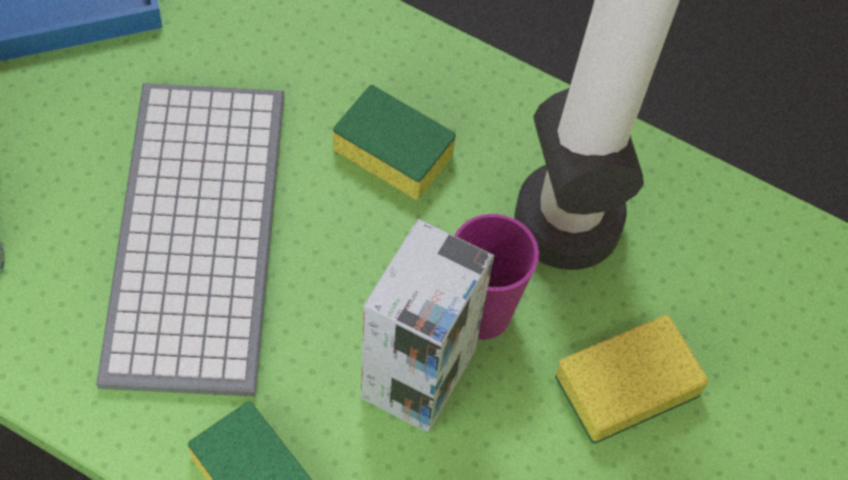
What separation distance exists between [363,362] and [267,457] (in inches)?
4.19

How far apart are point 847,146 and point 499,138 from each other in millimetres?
1041

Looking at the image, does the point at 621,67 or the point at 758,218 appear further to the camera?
the point at 758,218

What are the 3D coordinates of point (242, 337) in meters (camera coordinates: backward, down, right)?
(-1.207, 0.081, -0.151)

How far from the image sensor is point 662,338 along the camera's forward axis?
120.6 cm

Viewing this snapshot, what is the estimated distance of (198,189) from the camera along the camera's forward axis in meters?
1.27

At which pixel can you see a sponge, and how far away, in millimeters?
(393, 141), 1284 millimeters

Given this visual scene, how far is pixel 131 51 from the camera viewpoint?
53.57 inches

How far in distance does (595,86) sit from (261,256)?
0.34m

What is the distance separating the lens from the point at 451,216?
1.29 metres

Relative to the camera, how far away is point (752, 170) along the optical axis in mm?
2170

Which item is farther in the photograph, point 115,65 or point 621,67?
point 115,65

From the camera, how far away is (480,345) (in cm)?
123.0

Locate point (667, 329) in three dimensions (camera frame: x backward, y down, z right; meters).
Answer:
(-1.210, 0.075, 0.204)

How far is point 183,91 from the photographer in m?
1.32

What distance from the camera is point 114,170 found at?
1.30m

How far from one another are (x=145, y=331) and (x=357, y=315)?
0.18 metres

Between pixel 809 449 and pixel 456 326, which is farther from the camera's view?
pixel 809 449
